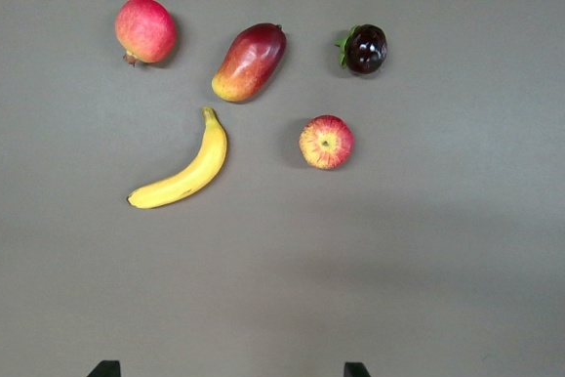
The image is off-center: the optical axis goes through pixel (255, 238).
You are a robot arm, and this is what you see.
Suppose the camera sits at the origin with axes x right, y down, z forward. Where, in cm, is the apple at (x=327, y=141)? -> (9.8, -13.3, 51.7)
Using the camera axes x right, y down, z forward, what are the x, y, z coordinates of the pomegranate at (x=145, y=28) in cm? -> (-14.6, -27.7, 49.7)
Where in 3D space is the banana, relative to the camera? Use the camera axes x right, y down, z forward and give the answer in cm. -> (-11.4, -7.9, 56.7)
